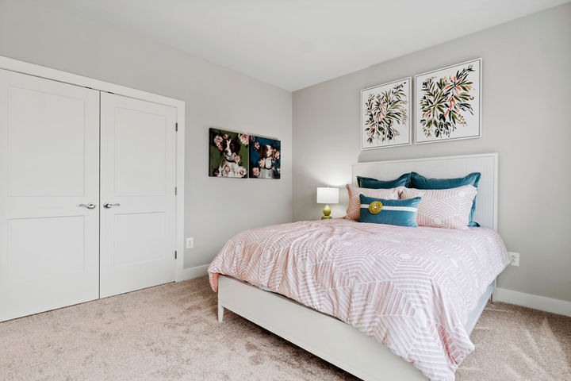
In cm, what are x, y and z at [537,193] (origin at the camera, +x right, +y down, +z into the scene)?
(213, 2, 240)

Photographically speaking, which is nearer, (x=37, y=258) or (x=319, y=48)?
(x=37, y=258)

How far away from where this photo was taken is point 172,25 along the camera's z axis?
2.66 m

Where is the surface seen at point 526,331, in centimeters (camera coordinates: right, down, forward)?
(168, 98, 198)

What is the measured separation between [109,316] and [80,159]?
1332 mm

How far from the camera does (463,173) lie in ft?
8.94

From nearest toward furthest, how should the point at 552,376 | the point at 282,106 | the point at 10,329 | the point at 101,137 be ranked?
the point at 552,376, the point at 10,329, the point at 101,137, the point at 282,106

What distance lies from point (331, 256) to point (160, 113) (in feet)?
7.94

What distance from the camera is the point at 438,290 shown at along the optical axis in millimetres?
1148

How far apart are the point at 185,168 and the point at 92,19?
156cm

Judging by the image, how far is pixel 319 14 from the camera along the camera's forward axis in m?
2.48

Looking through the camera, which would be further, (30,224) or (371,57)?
(371,57)

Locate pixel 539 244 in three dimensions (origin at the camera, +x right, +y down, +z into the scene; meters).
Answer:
(2.15, 0.46, 2.40)

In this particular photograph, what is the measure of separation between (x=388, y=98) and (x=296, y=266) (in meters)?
2.53

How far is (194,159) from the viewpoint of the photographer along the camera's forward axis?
3.24 metres

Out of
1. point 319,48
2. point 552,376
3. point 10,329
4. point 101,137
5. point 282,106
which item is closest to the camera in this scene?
point 552,376

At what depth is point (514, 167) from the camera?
8.23ft

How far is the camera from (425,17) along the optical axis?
249cm

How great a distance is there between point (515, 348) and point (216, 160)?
122 inches

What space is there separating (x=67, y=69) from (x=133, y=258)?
1776mm

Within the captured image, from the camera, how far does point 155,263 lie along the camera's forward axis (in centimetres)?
295

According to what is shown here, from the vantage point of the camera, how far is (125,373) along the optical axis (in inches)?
60.1
